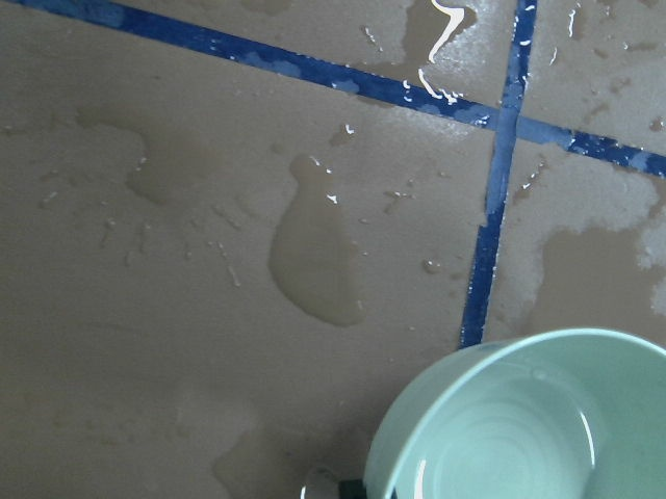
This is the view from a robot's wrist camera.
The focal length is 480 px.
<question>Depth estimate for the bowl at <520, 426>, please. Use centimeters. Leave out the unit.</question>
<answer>20</answer>
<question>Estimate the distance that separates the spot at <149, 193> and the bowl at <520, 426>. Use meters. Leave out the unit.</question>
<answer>0.17</answer>
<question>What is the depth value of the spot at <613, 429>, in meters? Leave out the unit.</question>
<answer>0.19</answer>
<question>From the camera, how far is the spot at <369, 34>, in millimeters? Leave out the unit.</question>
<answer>198</answer>
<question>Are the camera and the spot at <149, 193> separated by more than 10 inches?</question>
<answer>no</answer>
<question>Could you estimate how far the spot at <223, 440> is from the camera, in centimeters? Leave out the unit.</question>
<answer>18</answer>
